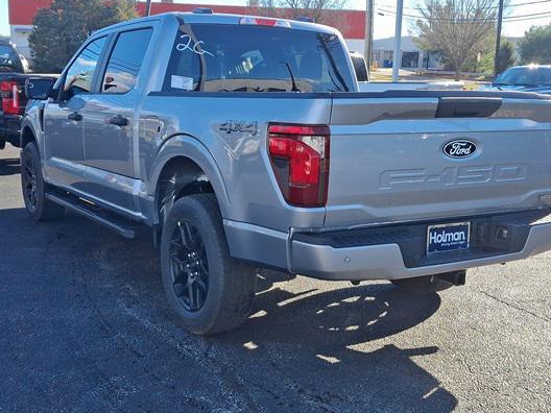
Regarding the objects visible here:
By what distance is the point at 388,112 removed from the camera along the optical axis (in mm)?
3533

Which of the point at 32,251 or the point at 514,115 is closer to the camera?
the point at 514,115

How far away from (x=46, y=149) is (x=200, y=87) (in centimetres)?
270

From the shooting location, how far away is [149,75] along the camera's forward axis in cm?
491

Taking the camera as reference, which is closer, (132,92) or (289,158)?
(289,158)

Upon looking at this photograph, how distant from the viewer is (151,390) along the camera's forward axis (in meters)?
3.60

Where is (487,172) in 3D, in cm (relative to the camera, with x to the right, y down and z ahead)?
(127, -20, 395)

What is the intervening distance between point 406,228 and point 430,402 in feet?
3.10

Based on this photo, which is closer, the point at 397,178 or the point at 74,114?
the point at 397,178

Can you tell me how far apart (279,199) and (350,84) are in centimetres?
252

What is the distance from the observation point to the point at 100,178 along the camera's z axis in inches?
221

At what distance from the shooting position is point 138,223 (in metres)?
5.30

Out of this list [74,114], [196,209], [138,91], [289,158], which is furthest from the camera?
[74,114]

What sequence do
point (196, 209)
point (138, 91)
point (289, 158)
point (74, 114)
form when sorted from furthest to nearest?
point (74, 114), point (138, 91), point (196, 209), point (289, 158)

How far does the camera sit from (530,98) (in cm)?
407

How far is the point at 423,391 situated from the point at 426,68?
7475 centimetres

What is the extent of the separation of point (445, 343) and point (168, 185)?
221 centimetres

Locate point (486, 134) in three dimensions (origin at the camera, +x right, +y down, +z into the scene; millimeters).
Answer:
(1245, -428, 3871)

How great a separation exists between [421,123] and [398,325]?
1.61m

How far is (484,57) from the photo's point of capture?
50.3 meters

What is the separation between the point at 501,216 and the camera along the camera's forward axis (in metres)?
4.12

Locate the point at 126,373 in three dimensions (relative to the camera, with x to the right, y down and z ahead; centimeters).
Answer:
(-86, 97, 380)

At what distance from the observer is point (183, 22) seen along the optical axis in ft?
16.1
